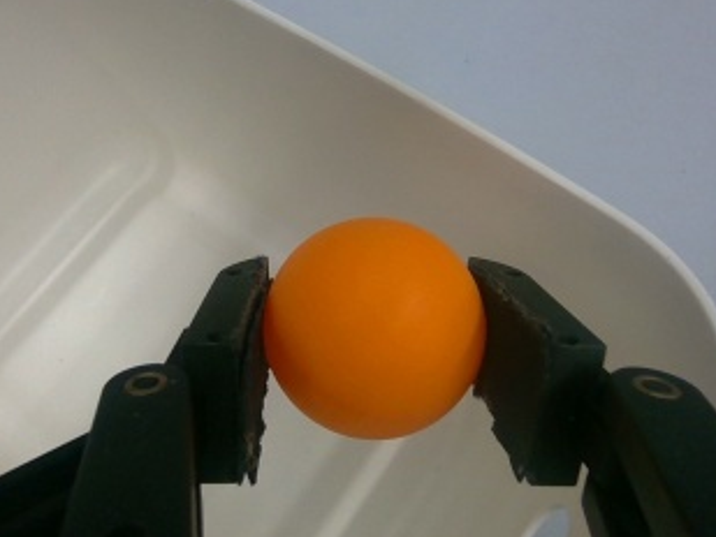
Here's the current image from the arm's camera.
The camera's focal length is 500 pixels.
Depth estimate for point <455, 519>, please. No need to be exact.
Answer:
22 centimeters.
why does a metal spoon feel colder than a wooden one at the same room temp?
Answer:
Metal conducts heat away from your hand faster than wood does.
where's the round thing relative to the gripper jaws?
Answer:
between the two jaws
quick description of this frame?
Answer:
A dark two-jaw gripper is holding a smooth orange ball over a white plastic tray or bin.
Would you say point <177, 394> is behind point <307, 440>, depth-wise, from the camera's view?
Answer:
No.
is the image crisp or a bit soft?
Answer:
a bit soft
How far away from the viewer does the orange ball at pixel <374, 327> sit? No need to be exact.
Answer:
7 centimeters.
